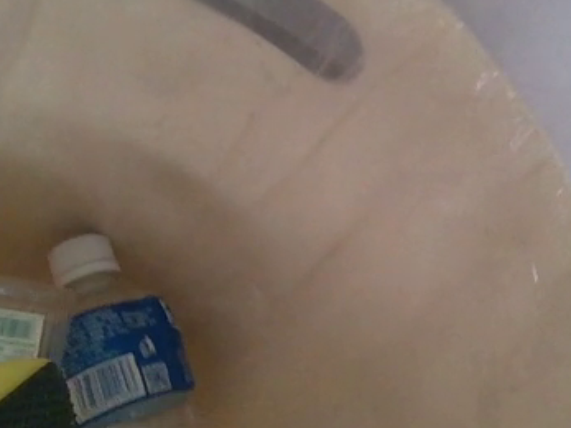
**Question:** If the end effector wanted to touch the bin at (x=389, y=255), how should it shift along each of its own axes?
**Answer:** In the end effector's own frame, reaching the bin at (x=389, y=255) takes a move of 0.008 m to the right, 0.061 m down and 0.125 m forward.

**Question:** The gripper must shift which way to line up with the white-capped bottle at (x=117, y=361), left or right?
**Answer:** Left.

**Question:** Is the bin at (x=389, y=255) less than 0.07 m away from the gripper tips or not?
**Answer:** no

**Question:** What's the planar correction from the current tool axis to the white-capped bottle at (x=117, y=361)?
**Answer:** The gripper should go 0.105 m to the left and 0.124 m down.

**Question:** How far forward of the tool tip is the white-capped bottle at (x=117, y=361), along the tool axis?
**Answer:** 0.137 m in the pointing direction.

